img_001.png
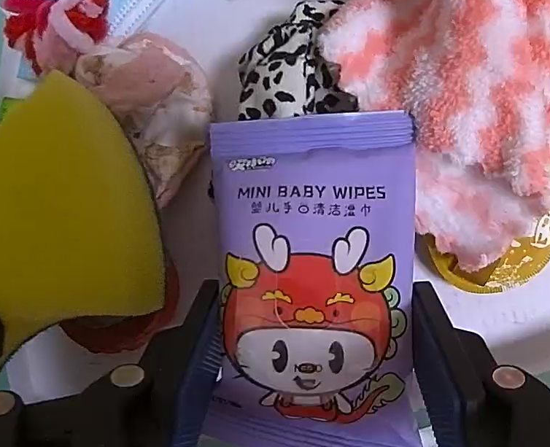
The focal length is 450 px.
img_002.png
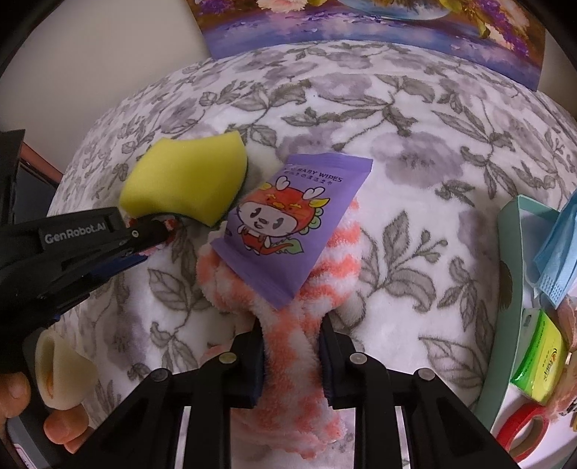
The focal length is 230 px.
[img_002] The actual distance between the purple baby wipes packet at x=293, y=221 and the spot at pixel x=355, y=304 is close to 6 centimeters.
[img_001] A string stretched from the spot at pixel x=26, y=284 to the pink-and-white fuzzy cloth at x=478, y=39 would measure 14 centimeters.
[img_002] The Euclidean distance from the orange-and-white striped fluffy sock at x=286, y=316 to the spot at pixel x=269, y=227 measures 4 centimeters.
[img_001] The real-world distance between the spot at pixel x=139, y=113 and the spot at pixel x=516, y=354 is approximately 17 centimeters.
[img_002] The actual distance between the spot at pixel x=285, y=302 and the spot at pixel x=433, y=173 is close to 14 centimeters.
